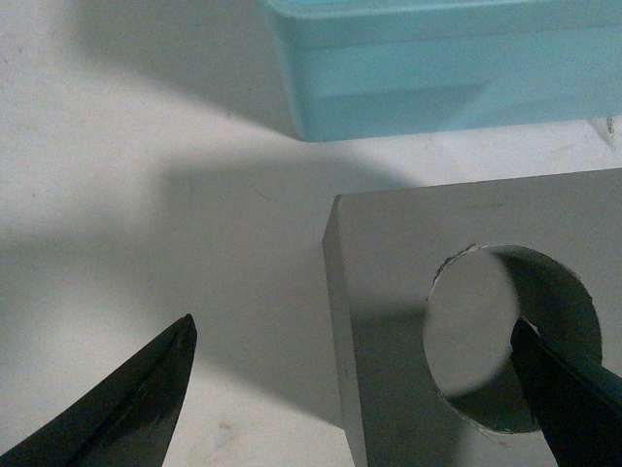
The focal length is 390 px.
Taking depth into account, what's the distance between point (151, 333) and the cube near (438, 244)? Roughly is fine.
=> ~14cm
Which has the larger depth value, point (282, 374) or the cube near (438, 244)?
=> point (282, 374)
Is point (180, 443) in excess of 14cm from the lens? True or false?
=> true
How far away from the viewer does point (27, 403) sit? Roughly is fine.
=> ~18cm
